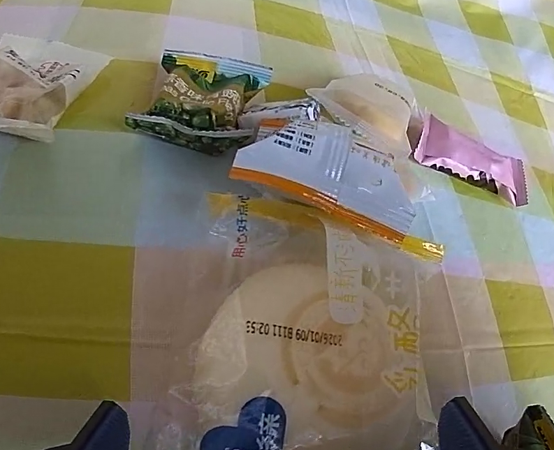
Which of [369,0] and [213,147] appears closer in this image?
[213,147]

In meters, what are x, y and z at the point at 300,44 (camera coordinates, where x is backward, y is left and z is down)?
(-0.267, -0.015, -0.120)

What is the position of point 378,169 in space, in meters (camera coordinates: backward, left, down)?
(-0.139, -0.033, -0.019)

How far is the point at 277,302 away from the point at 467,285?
0.410 feet

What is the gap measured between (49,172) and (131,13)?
13.3 centimetres

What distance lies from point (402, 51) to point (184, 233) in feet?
0.83

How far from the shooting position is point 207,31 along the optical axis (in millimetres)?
242

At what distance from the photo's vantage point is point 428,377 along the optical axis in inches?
6.30

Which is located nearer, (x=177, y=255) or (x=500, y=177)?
(x=177, y=255)

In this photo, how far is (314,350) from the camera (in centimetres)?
10.8

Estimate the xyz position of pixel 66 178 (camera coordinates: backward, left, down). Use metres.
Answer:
(-0.154, 0.081, -0.020)

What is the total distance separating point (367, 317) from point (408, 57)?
0.27m

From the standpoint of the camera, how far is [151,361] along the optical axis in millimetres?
128

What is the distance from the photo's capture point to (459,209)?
0.23m

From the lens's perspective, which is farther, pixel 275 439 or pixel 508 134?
pixel 508 134

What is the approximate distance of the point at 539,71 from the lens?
37.6 centimetres

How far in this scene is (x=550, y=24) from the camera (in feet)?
1.32

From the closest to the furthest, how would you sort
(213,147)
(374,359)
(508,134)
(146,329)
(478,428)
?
(478,428) < (374,359) < (146,329) < (213,147) < (508,134)

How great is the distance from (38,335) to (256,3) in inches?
10.21

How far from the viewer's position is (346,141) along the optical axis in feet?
0.46

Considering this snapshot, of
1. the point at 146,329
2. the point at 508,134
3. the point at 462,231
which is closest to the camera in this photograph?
the point at 146,329

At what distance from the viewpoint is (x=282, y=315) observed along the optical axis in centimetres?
11.2

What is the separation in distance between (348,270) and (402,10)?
33.4cm
